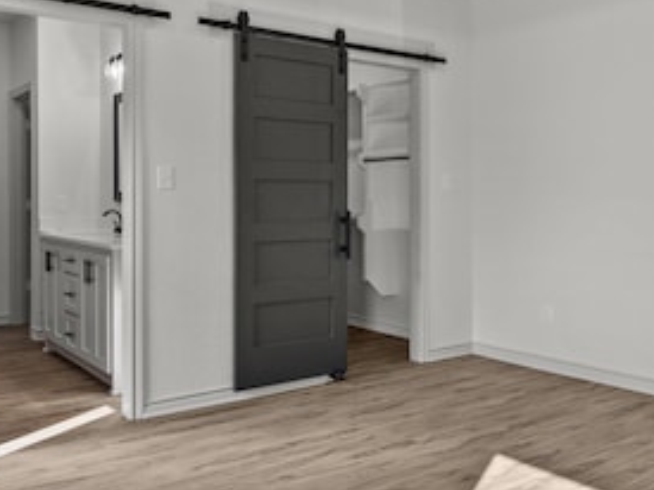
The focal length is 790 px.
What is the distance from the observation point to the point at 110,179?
677 centimetres

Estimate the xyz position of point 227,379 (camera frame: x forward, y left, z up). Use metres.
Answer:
(4.74, 0.55, -0.76)

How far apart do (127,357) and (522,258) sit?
265 cm

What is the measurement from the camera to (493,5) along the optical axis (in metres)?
5.51

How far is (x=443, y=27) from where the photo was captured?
5555 millimetres

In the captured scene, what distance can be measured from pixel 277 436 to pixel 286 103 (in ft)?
6.37

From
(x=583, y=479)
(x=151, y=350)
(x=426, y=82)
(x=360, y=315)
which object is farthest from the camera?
(x=360, y=315)

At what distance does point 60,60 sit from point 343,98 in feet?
9.91

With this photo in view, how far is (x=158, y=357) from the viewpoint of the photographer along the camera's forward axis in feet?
14.8

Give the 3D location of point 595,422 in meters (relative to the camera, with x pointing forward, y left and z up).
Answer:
(4.12, -1.42, -0.93)

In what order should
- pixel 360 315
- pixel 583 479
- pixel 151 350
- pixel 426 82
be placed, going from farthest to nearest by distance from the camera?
1. pixel 360 315
2. pixel 426 82
3. pixel 151 350
4. pixel 583 479

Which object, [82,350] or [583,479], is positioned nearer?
[583,479]

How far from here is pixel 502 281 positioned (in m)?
5.62

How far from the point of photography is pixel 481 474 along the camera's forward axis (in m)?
3.44

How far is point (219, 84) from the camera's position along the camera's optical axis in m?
4.59

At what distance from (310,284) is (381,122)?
5.97ft

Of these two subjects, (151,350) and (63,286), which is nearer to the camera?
(151,350)

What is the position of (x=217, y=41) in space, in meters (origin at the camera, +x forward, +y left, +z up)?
(4.58, 0.62, 1.18)

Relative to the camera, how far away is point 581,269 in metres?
5.01

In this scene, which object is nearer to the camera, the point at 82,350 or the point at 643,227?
the point at 643,227

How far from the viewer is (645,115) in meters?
4.53

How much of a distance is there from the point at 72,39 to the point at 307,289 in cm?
344

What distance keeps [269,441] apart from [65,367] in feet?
7.86
